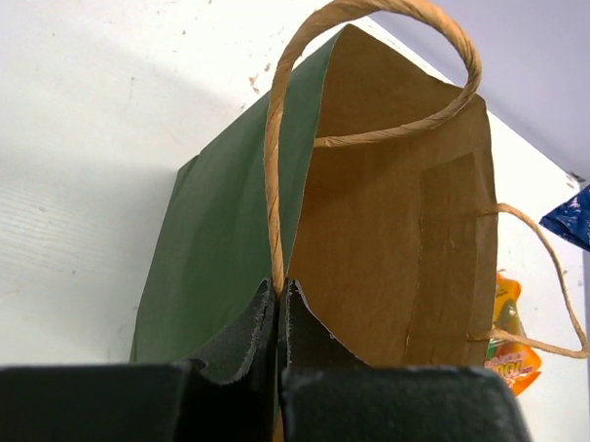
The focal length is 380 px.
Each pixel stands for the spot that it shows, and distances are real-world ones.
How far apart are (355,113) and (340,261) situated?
0.11 meters

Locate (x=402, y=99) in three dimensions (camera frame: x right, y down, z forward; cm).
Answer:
(5.9, -6.6, 20.6)

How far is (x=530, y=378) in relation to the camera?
1.725ft

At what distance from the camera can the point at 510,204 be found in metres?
0.70

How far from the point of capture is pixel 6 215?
32.0cm

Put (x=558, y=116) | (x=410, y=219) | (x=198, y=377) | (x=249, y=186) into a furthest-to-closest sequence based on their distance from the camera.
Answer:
(x=558, y=116), (x=410, y=219), (x=249, y=186), (x=198, y=377)

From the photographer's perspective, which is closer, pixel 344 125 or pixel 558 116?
pixel 344 125

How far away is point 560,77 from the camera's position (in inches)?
25.80

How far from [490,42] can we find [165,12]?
1.704ft

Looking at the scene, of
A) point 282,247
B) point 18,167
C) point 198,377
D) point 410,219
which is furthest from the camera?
point 18,167

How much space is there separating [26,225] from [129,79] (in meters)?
0.18

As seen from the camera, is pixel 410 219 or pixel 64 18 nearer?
pixel 410 219

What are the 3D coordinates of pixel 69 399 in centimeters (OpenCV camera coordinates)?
(-1.9, 1.5, 3.1)

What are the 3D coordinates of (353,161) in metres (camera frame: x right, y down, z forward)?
(0.039, -0.039, 0.250)

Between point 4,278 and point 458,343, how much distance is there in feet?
1.13

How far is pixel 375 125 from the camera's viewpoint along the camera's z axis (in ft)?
0.72

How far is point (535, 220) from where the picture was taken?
742mm

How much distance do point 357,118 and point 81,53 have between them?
12.36 inches

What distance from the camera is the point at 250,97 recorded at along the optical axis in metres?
0.47

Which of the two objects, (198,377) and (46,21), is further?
(46,21)

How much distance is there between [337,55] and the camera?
18.4cm

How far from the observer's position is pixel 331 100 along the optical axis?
21.0 cm

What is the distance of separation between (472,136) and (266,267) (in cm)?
15.0
